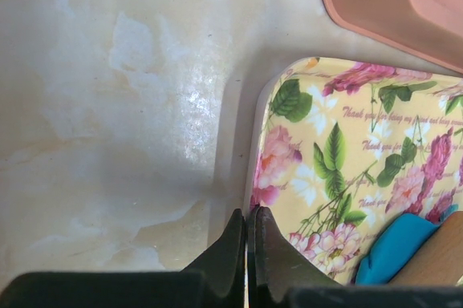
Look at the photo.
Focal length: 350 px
Q1. Please indicate whether the robot's gripper is to the left or right of the floral tray near 387,142 in the image.
A1. left

Q2. Judging by the image, which way, down or up, should the wooden rolling pin near 441,261 go to reach the floral tray near 387,142?
A2. up

Q3. The gripper should line up with the wooden rolling pin near 441,261; which way should it move sideways?
A3. right

